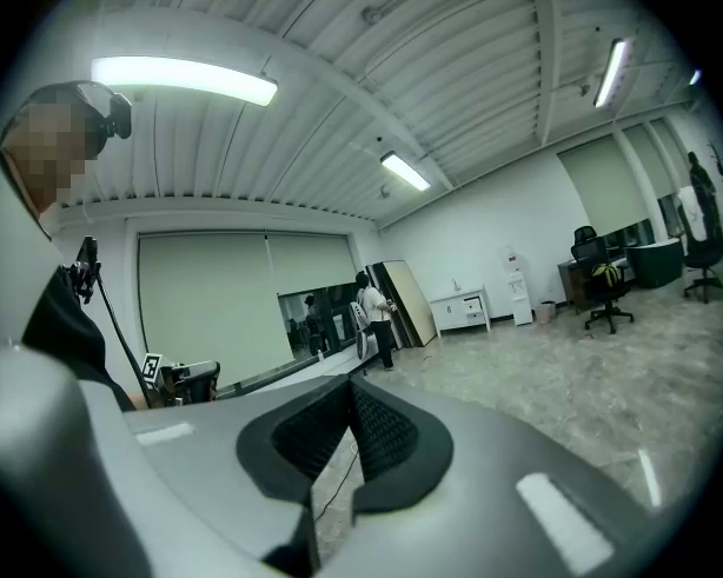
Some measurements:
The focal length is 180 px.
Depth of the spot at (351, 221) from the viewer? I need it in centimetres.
The camera is 375.5 cm from the spot at (351, 221).
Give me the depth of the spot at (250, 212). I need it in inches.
Close to 85.0 in.
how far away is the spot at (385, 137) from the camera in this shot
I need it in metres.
1.792 m or so.
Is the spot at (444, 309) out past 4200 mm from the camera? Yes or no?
no
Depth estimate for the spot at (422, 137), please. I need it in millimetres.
Its depth is about 1883 mm.
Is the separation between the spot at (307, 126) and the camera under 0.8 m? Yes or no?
no
